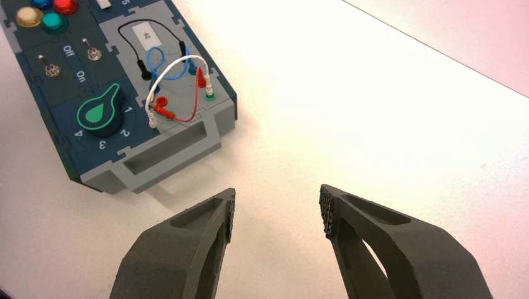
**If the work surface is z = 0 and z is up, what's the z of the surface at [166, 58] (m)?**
0.086 meters.

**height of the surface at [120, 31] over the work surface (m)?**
0.087 meters.

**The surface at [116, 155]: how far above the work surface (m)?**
0.086 meters.

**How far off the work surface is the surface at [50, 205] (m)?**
0.000 meters.

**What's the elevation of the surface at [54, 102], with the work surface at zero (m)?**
0.087 meters.

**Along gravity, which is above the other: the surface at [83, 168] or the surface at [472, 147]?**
The surface at [83, 168].

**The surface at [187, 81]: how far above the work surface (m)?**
0.086 meters.

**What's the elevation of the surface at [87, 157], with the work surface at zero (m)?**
0.086 meters.

